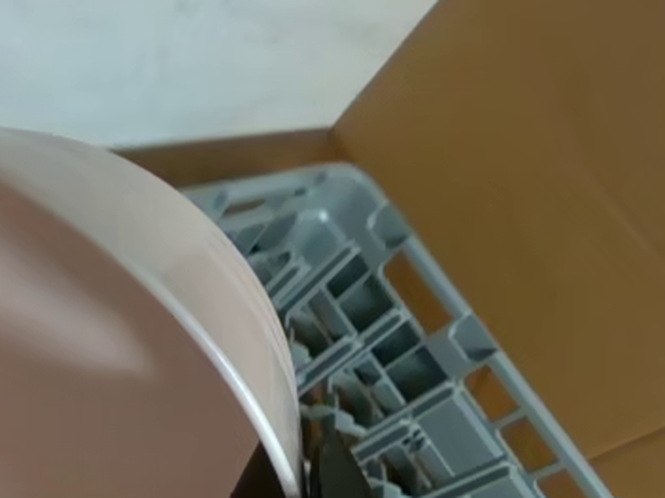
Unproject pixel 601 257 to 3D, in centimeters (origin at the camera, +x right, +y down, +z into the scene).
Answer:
(22.3, 0.7, 52.6)

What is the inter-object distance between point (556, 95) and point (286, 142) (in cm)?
24.4

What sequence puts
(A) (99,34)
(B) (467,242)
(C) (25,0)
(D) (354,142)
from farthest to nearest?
(D) (354,142), (B) (467,242), (A) (99,34), (C) (25,0)

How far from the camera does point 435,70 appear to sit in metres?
0.582

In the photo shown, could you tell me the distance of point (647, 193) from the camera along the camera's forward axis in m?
0.497

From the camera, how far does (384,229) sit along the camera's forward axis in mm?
440

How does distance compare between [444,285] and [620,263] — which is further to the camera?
[620,263]

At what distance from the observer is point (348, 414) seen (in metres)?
0.426

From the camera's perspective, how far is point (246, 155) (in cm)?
54.7

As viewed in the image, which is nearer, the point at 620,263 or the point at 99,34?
the point at 99,34

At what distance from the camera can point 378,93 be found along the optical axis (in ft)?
2.044

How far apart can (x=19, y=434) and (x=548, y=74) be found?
1.632 feet

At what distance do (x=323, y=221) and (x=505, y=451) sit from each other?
0.667 ft

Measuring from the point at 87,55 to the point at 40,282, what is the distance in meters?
0.265

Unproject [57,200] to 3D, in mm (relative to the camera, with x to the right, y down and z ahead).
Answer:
(-36, -6, 78)

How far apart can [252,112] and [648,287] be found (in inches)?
14.14

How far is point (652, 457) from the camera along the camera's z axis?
0.533 metres

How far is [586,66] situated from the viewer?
0.504 m

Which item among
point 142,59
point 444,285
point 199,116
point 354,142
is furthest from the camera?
point 354,142

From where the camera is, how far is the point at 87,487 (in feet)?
0.463

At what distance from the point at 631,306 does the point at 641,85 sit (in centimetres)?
17.6

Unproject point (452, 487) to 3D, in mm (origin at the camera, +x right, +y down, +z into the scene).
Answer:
(80, 160, 413)
